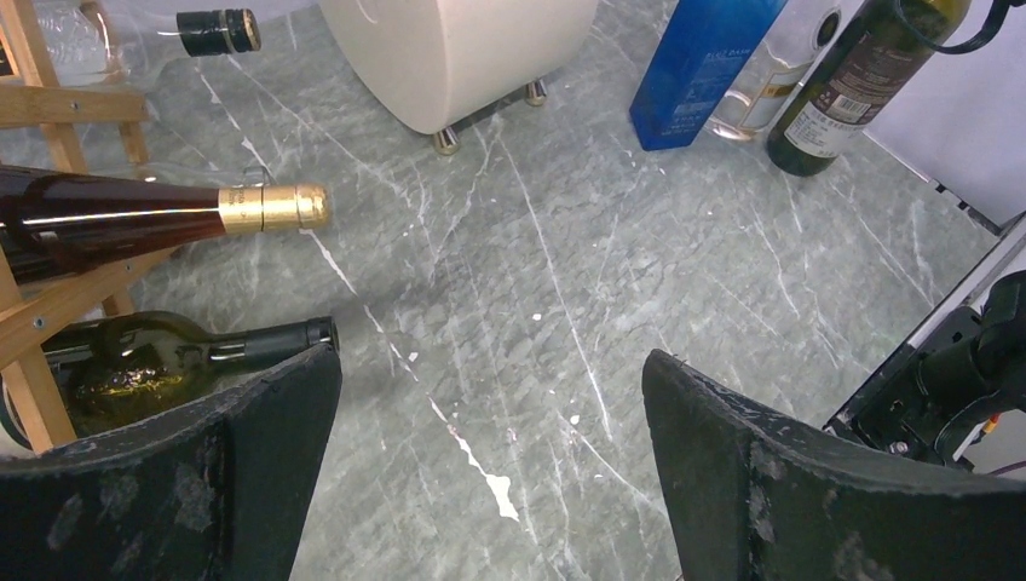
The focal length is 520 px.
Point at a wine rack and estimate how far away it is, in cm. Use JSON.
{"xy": [40, 309], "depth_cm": 26.2}
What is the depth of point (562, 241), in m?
0.503
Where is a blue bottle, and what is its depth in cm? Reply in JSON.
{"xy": [718, 29], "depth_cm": 43.9}
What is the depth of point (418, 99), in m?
0.469
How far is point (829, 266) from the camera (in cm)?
52.3
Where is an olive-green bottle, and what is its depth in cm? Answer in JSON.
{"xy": [137, 363], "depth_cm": 30.8}
